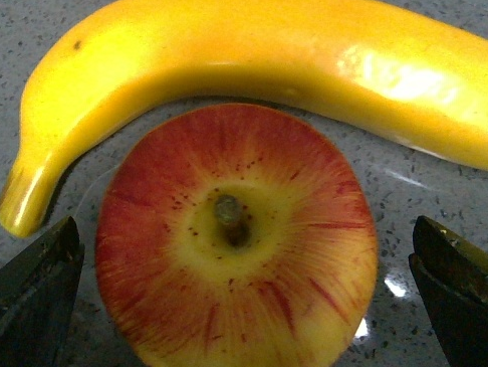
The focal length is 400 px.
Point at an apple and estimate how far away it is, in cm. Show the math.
Location: (237, 235)
Edge pixels: (96, 238), (376, 238)
Apparent span = 376 - 96 = 280 px
Actual span ~ 6.1 cm
Distance = focal length * actual span / apparent span = 400 * 6.1 / 280 = 8.7 cm
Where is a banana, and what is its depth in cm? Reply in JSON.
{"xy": [376, 66], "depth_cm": 11.7}
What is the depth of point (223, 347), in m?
0.078
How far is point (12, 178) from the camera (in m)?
0.140
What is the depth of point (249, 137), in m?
0.094
